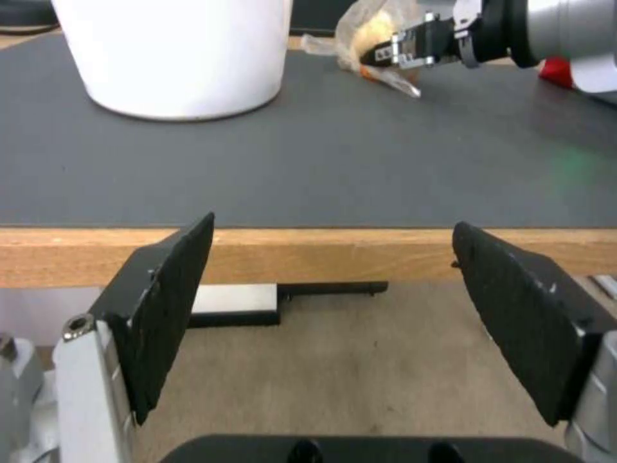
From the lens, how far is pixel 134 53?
8.48 inches

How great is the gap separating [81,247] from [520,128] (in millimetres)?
364

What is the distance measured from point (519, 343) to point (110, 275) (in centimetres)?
17.6

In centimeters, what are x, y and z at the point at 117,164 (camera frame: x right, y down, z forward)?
(-12.3, -3.3, 19.8)

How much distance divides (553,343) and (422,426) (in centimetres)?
96.4

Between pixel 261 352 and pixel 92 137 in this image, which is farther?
pixel 261 352

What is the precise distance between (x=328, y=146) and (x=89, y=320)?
0.192 metres

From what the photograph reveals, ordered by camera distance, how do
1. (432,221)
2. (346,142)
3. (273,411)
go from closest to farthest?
(432,221) < (346,142) < (273,411)

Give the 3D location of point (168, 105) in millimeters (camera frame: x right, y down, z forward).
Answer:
(-107, -73, 237)

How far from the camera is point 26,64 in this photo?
1.105 ft

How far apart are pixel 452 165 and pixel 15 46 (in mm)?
519

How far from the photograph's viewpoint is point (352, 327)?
113.2 cm

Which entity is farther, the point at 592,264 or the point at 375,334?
the point at 375,334

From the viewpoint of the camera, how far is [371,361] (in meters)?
1.040

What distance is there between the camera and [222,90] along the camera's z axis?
245 millimetres

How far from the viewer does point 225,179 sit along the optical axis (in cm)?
19.6

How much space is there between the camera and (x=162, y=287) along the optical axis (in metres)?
0.087

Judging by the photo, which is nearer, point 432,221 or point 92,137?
point 432,221

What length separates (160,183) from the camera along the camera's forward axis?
0.187 meters

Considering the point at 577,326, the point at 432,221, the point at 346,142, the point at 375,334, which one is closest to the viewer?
the point at 577,326

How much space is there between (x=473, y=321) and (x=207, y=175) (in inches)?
49.93

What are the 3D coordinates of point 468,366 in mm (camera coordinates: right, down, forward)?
(548, 343, 1057)

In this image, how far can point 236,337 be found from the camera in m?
1.072
